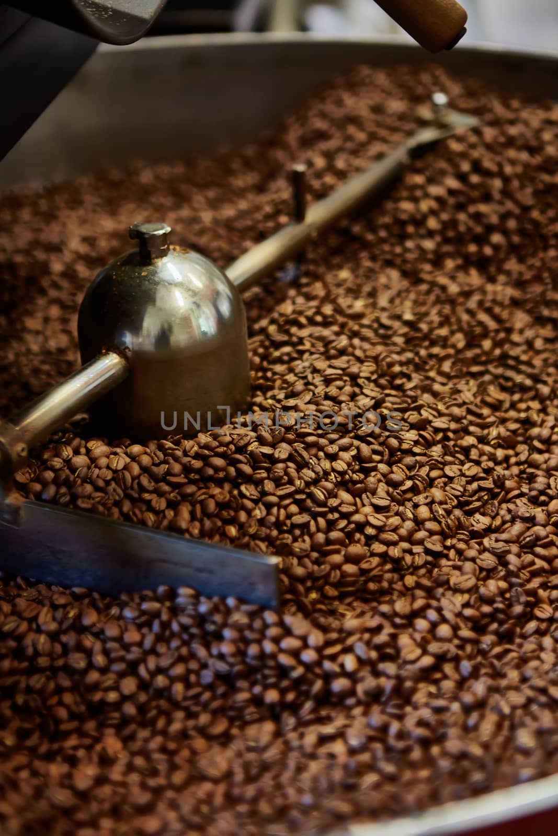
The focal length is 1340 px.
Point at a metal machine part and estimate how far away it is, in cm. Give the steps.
Position in the image: (344, 196)
Endpoints: (231, 281), (463, 113)
Apparent size = √((463 - 231)² + (281 - 113)²) = 286 px
Physical size ≈ 17.0 cm
Depth = focal length × physical size / apparent size = 1340 × 17.0 / 286 = 79.7 cm
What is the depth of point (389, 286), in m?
0.775
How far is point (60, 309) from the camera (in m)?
0.793
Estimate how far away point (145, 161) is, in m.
0.955
